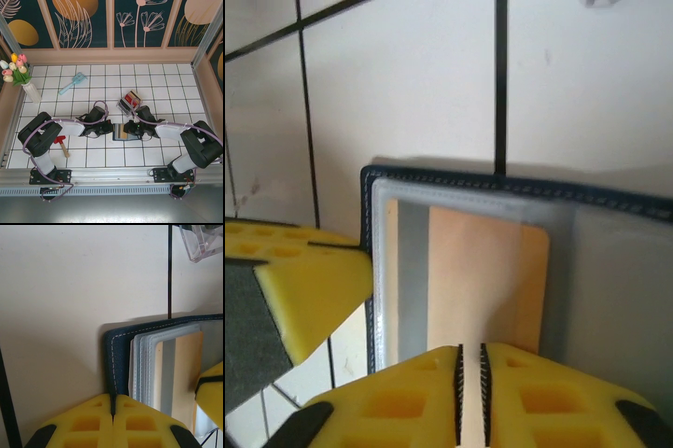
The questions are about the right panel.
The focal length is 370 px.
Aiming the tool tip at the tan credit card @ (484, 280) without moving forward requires 0.00 metres to the right and 0.01 metres up.
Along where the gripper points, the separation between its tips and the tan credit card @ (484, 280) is 0.02 metres.
